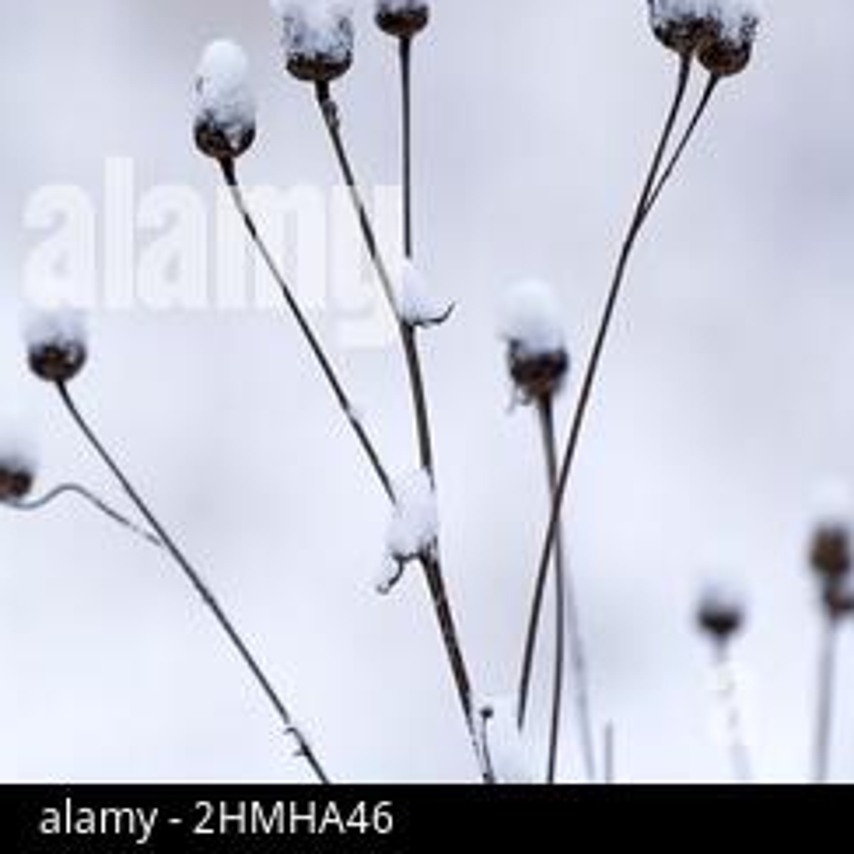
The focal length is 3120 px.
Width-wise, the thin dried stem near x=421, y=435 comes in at 0.2 centimetres.
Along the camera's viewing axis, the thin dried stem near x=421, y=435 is 39.5 centimetres out.
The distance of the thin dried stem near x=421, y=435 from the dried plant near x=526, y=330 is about 2.2 centimetres.
